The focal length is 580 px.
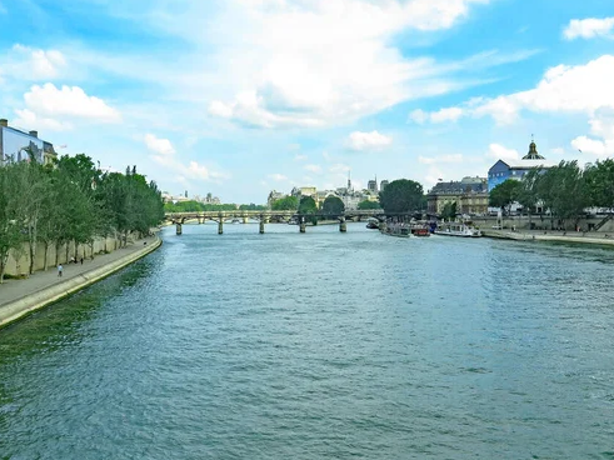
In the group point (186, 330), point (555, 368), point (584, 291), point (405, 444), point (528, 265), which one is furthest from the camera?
point (528, 265)

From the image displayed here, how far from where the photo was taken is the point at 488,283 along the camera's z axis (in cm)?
5117

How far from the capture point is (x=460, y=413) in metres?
19.3

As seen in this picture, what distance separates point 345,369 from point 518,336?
11.0 metres

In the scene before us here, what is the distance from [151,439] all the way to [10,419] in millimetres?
5132

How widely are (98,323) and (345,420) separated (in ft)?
68.1

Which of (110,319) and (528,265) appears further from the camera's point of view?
(528,265)

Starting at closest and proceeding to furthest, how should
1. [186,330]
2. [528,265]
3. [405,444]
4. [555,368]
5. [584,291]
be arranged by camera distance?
1. [405,444]
2. [555,368]
3. [186,330]
4. [584,291]
5. [528,265]

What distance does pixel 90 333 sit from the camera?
31.5 metres

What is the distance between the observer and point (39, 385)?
22.0 metres

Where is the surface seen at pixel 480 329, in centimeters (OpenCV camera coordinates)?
(943, 541, 3216)

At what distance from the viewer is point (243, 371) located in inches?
943

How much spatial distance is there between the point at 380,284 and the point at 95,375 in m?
31.5

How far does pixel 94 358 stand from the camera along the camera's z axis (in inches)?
1031

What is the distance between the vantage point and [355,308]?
3919cm

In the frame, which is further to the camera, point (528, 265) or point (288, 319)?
point (528, 265)

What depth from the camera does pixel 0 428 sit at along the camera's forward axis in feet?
58.7

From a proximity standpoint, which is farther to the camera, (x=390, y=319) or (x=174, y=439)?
(x=390, y=319)

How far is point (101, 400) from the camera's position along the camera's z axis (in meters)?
20.5

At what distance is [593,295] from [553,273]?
1500 centimetres

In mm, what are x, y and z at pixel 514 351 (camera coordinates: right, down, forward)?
(9507, 5594, 27190)

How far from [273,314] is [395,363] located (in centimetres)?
1295

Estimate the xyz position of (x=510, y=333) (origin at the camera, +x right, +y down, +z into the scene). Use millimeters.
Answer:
(10727, 5439, 31232)
